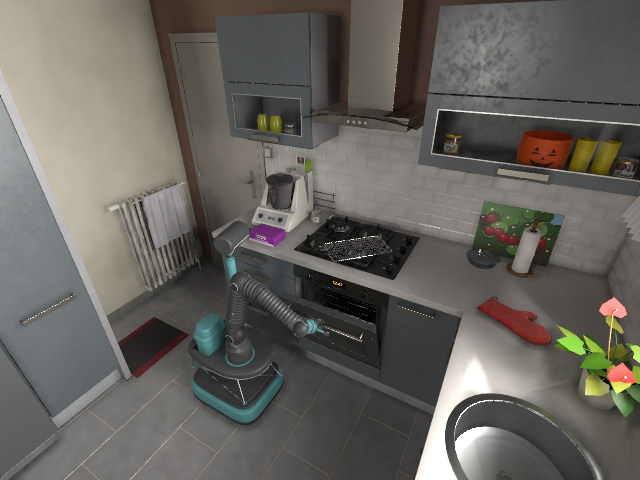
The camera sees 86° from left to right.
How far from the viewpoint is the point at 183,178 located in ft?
10.208

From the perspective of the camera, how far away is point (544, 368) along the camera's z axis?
1301 mm

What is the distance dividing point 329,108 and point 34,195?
4.879 feet

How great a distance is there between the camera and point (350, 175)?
7.488 feet

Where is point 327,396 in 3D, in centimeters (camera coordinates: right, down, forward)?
(4.9, 101.8, 221.6)

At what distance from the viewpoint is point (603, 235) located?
1.723 meters

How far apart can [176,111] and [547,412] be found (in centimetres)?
305.8

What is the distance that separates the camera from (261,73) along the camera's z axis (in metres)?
1.873

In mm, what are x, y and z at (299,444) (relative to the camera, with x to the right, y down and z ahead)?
(-117, 1172, 1952)

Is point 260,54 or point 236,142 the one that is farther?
point 236,142

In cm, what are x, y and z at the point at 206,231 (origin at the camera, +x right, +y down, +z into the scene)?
(-111.7, -8.4, 335.4)

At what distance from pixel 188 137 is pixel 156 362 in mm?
1808

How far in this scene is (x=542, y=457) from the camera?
1157mm

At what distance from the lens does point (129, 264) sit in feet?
9.330

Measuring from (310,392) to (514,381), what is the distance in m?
1.348

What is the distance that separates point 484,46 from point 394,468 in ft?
6.787

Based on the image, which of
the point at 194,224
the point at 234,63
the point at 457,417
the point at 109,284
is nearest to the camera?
the point at 457,417

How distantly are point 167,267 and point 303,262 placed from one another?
1.674 m

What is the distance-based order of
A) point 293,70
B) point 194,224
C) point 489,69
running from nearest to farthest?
point 489,69 → point 293,70 → point 194,224

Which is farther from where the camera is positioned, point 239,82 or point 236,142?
point 236,142

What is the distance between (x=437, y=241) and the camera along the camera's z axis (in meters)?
2.131

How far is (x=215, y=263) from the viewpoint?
3496 mm

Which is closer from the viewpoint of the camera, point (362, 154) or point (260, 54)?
point (260, 54)
